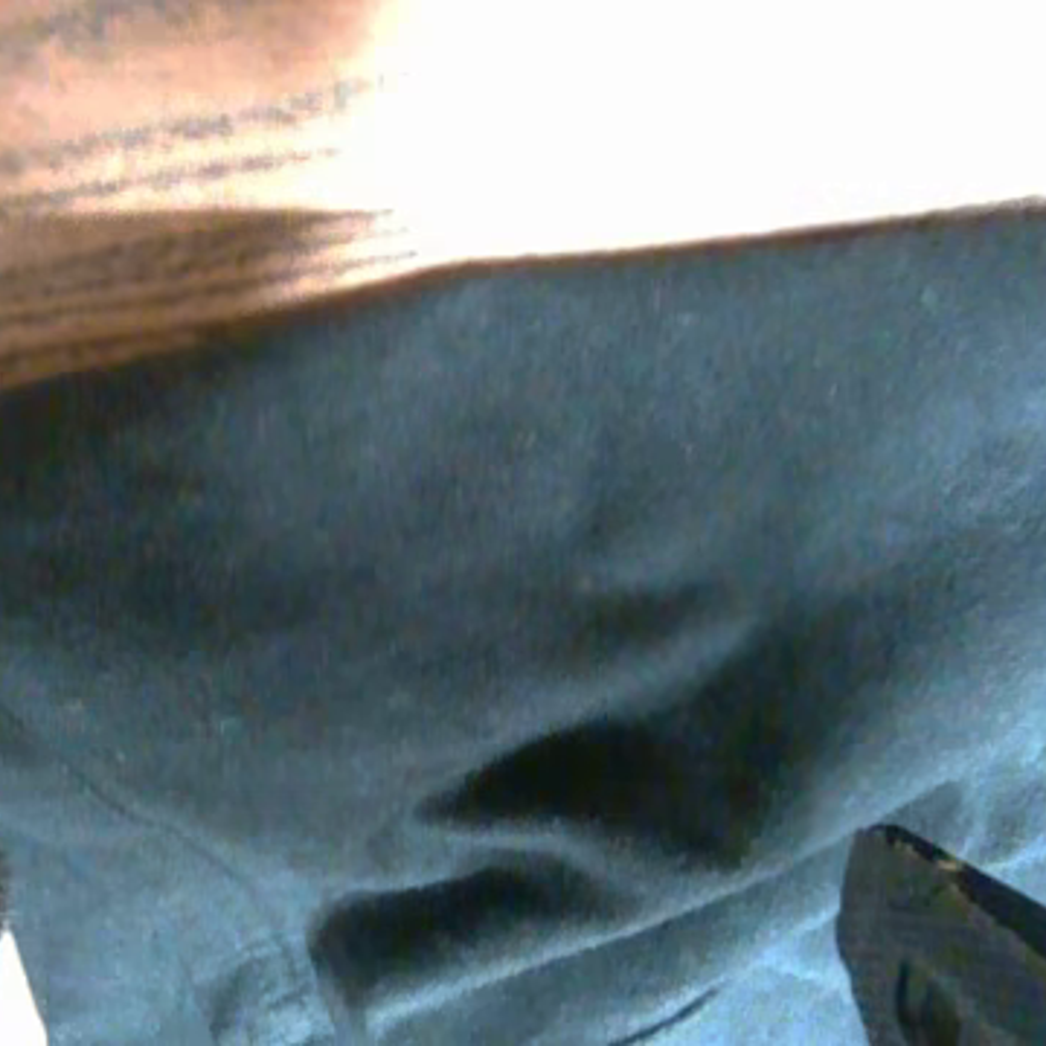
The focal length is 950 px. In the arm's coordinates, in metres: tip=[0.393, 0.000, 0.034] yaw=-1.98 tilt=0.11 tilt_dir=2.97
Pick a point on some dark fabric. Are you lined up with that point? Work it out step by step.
Dark fabric: pixel (431, 626)
Spot straight below the gripper: (411, 642)
Offset right in the picture ≈ 0.002 m
Offset up in the picture ≈ 0.002 m
Picture right, in the arm's axes = (cos(yaw), sin(yaw)) = (cos(-1.98), sin(-1.98)) = (-0.398, -0.917)
Picture up, in the arm's axes = (-sin(yaw), cos(yaw)) = (0.917, -0.398)
Move = offset right · picture right + offset up · picture up = 0.002 · (-0.398, -0.917) + 0.002 · (0.917, -0.398) = (0.001, -0.003) m
Goal = tip + move = (0.393, 0.000) + (0.001, -0.003) = (0.394, -0.003) m
Length of the move = √(0.001² + (-0.003)²) = 0.003 m
Lined up (within 0.02 m)? 0.003 < 0.02, so yes
